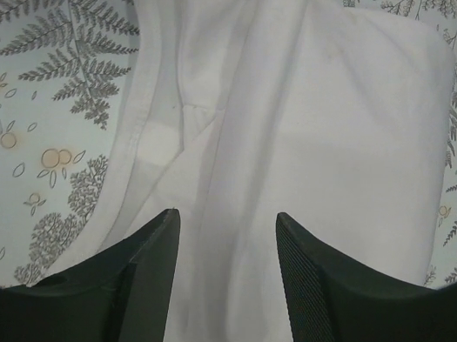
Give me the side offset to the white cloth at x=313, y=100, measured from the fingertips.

Right by 5.3 centimeters.

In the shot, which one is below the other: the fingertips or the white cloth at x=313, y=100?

The fingertips.

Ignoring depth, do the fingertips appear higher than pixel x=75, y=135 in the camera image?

No.

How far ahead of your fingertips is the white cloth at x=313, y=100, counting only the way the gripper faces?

8.8 centimeters.

